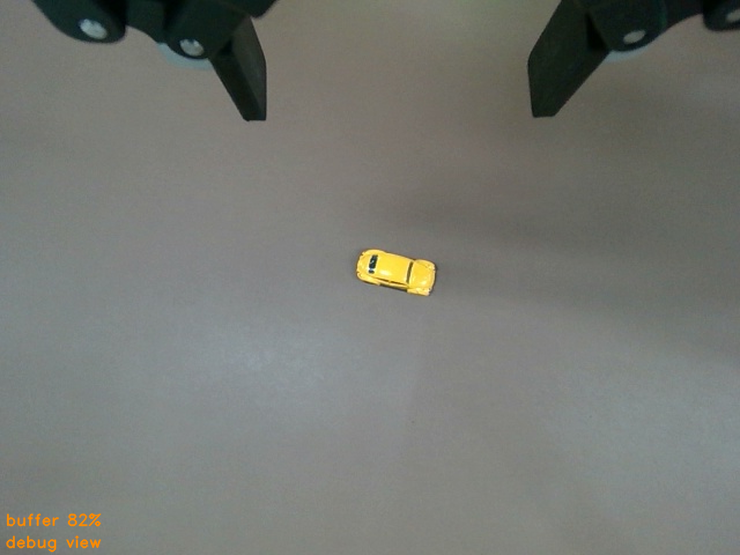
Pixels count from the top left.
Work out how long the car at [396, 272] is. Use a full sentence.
From one end to the other, the car at [396, 272] is roughly 0.107 metres.
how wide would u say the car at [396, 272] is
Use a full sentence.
The width of the car at [396, 272] is 0.045 metres.
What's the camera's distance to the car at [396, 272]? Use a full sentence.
The distance from the camera to the car at [396, 272] comes out to 0.592 metres.
